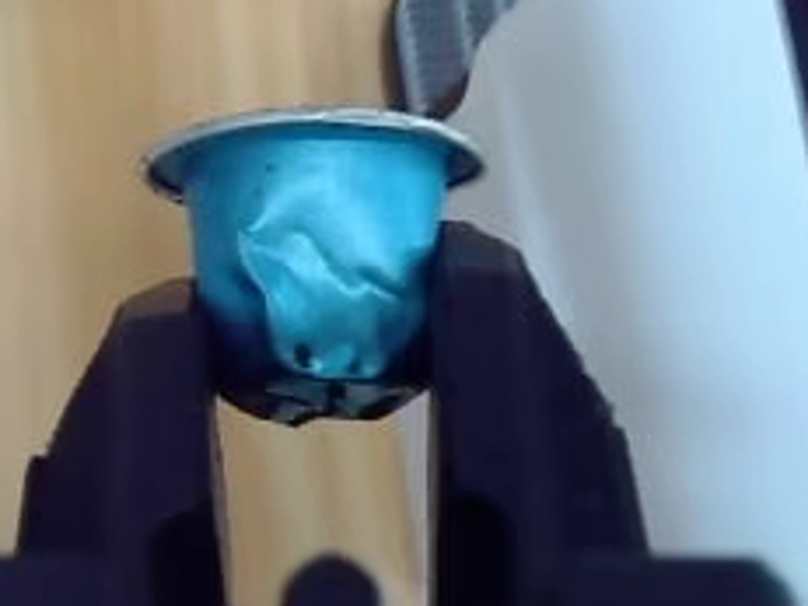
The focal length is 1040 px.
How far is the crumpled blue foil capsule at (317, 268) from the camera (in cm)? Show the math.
True size ~ 3.1 cm
Endpoints: (310, 115), (325, 416)
Size in pixels = sqrt((325 - 310)**2 + (416 - 115)**2) = 301 px
Depth = focal length * true size / size in pixels = 1040 * 3.1 / 301 = 10.7 cm
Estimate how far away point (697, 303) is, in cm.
26.0
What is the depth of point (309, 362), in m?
0.105
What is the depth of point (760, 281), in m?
0.251
